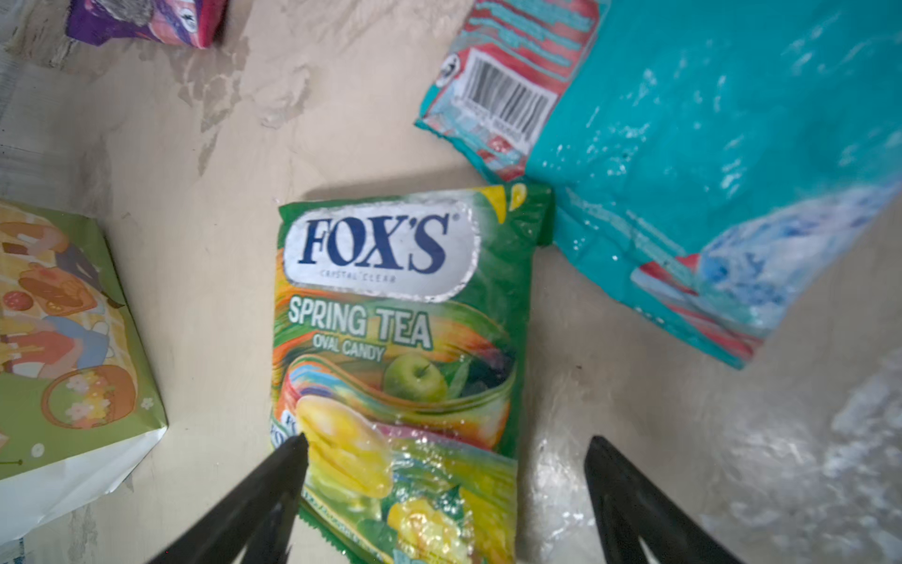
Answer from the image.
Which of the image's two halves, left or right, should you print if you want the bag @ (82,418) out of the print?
right

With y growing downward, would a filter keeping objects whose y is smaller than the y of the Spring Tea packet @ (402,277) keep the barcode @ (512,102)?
yes

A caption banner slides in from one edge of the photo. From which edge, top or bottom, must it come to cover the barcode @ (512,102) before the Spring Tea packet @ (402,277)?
top

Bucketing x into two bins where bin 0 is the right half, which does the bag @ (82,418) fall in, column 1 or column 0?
column 1

